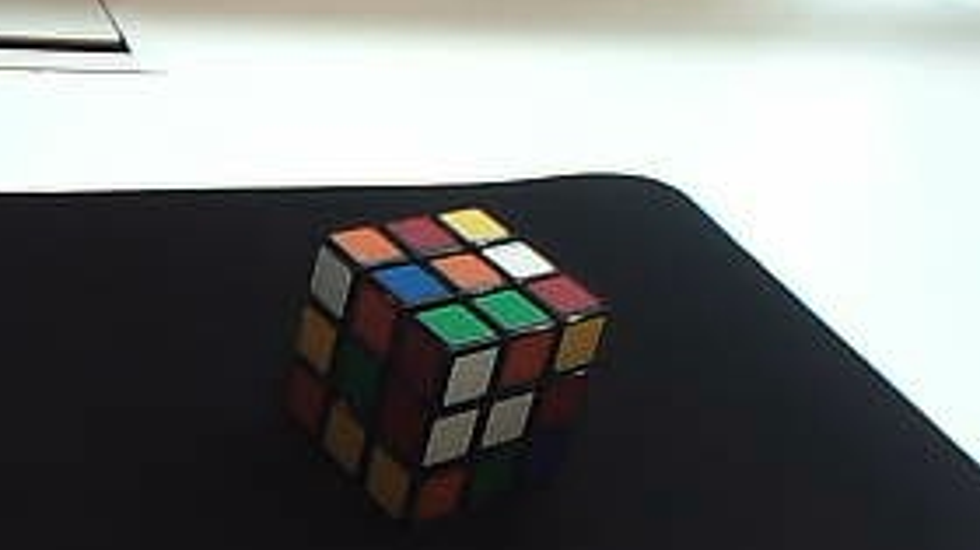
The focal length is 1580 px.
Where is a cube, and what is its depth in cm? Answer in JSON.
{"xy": [442, 345], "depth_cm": 38.9}
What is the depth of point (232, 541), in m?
0.393
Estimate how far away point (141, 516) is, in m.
0.394
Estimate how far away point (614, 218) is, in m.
0.591
